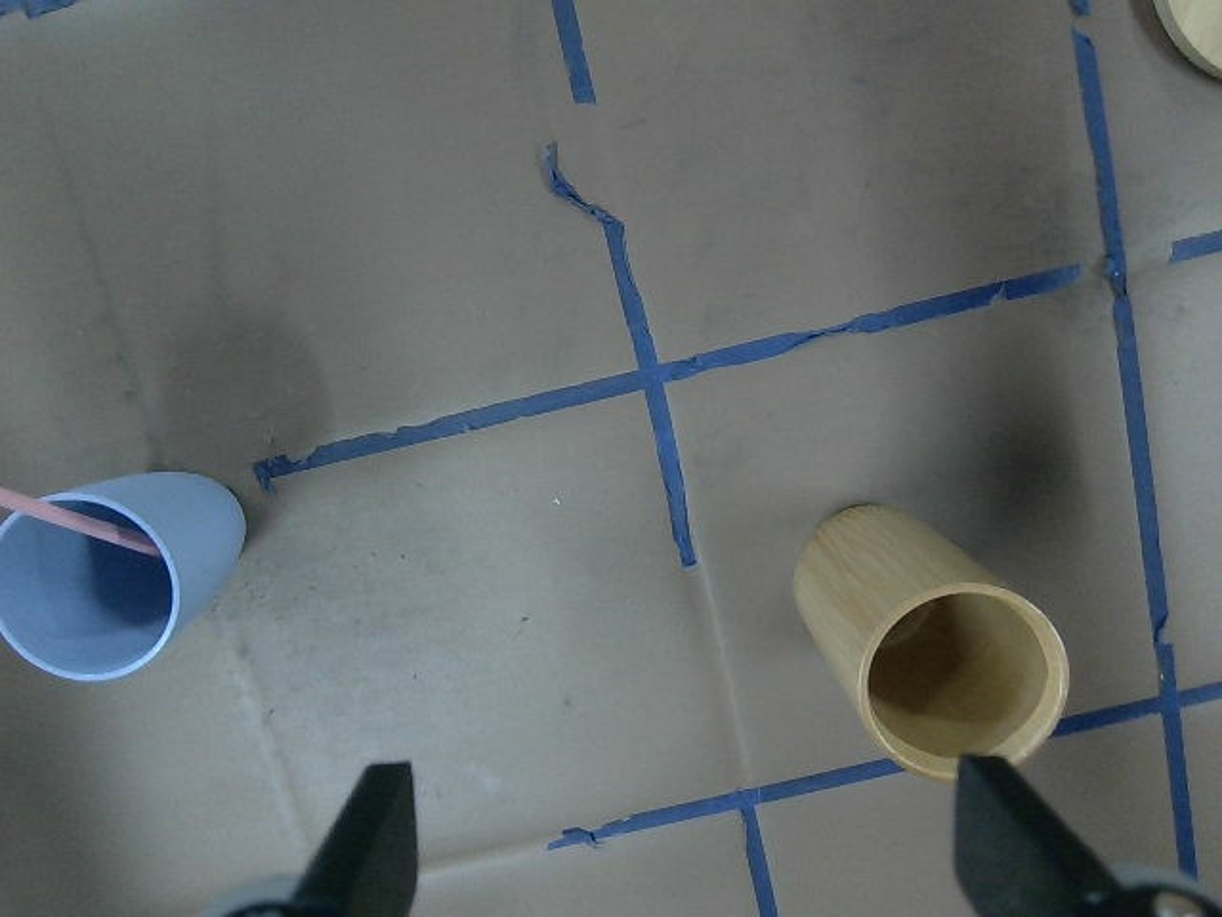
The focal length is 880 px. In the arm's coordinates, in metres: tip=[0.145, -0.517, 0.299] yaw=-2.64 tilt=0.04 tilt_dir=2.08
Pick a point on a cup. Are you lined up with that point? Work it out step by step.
Cup: at (104, 575)
Going straight down, the gripper lands at: (640, 495)
Error right in the picture ≈ -0.250 m
Error up in the picture ≈ -0.023 m
Picture right, in the arm's axes = (cos(yaw), sin(yaw)) = (cos(-2.64), sin(-2.64)) = (-0.877, -0.481)
Picture up, in the arm's axes = (-sin(yaw), cos(yaw)) = (0.481, -0.877)
Move = error right × picture right + error up × picture up = -0.250 × (-0.877, -0.481) + (-0.023) × (0.481, -0.877) = (0.208, 0.140) m
New position = tip + move = (0.145, -0.517) + (0.208, 0.140) = (0.353, -0.377) m
Distance to move = √(0.208² + 0.140²) = 0.251 m
Lined up (within 0.02 m)? 0.251 ≥ 0.02, so no
